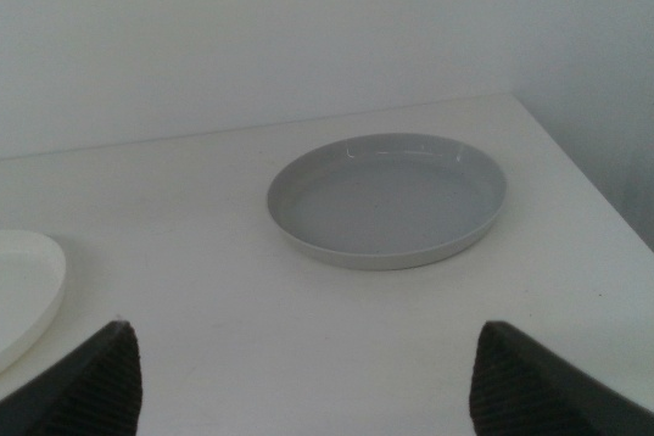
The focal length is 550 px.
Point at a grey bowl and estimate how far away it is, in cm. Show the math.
Position in the image: (386, 197)
Edges: (267, 201), (503, 201)
Apparent span = 503 − 267 = 236 px
True span ≈ 17.8 cm
Depth = focal length × true span / apparent span = 550 × 17.8 / 236 = 41.5 cm
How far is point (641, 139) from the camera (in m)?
0.606
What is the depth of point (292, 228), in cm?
43.3
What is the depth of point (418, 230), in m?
0.410
